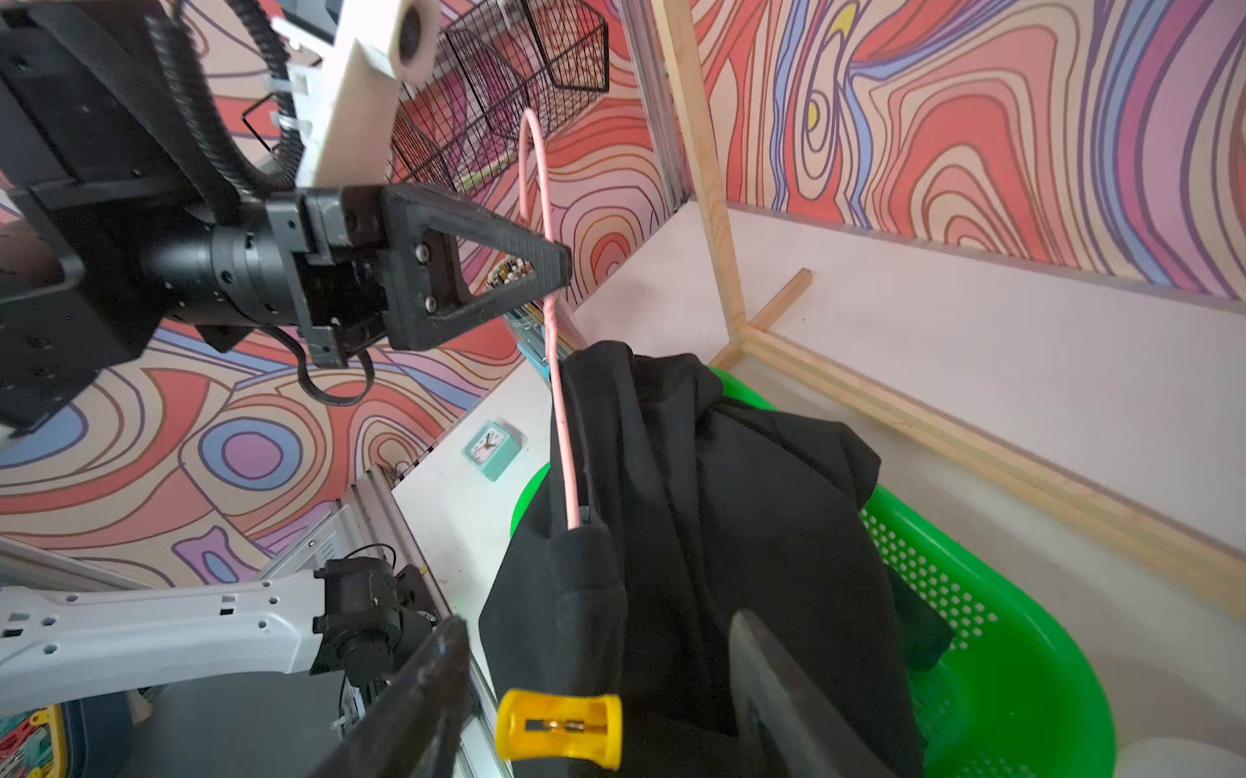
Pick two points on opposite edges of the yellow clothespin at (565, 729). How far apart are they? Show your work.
Real span: about 3.1 cm
Edge pixels: (497, 726), (621, 732)
Span in pixels = sqrt((621 - 497)^2 + (732 - 726)^2) = 124 px
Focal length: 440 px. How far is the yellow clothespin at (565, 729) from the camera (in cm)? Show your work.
Depth = focal length * real span / span in pixels = 440 * 3.1 / 124 = 11.0 cm
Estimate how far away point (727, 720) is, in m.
0.236
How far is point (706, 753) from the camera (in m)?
0.215
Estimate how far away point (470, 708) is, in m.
0.428
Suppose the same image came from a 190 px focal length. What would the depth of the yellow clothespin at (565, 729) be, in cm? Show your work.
Depth = focal length * real span / span in pixels = 190 * 3.1 / 124 = 4.8 cm
